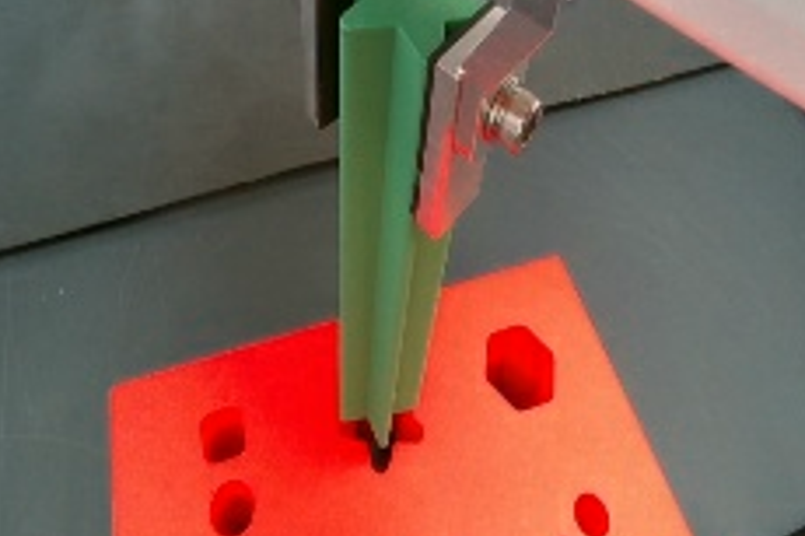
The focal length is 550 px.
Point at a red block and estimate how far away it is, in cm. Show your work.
Location: (533, 502)
Edge pixels: (113, 479), (663, 479)
Size in the image = 663 - 113 = 550 px
Physical size ~ 23.5 cm
Distance = focal length * physical size / size in the image = 550 * 23.5 / 550 = 23.5 cm
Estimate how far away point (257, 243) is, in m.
0.347
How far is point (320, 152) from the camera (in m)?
0.369
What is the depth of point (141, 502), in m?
0.223
